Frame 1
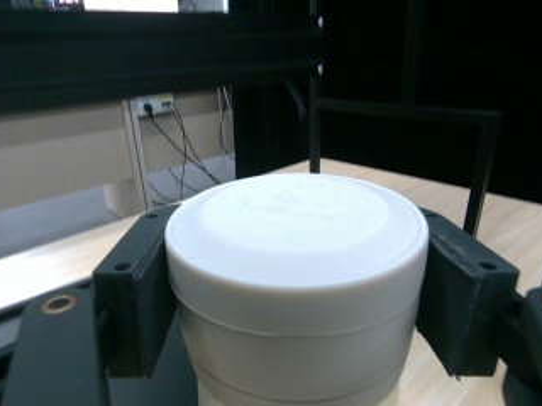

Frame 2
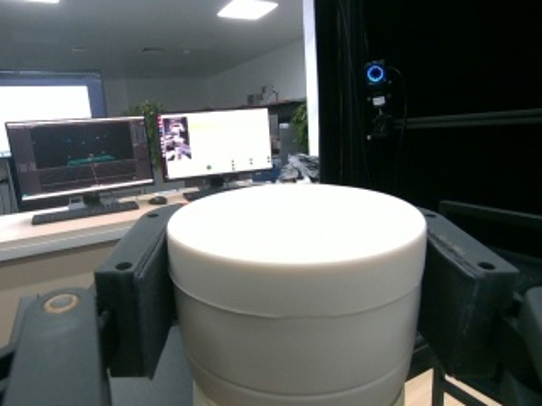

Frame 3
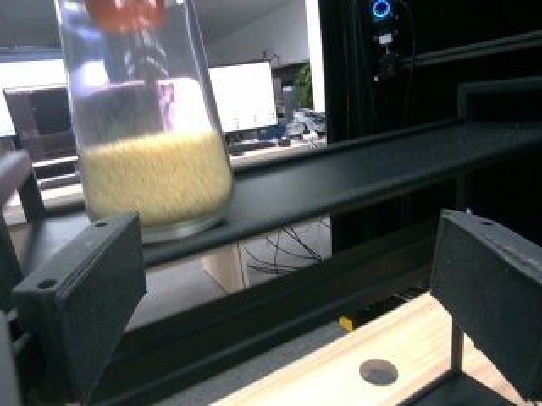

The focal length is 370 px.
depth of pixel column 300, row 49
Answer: 193.5 in
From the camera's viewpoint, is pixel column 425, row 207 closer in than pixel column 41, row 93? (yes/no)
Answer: yes
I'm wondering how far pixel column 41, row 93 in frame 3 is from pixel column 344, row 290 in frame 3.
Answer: 65.5 in
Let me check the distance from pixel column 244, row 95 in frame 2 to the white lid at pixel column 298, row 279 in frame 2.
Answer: 239.9 in
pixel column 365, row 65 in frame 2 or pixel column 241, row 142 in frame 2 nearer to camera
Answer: pixel column 365, row 65 in frame 2
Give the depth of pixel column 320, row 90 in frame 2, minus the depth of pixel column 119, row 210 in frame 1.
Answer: -20.0 in
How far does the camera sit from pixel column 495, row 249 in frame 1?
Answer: 13.2 in
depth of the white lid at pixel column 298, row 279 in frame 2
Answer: 2.5 in
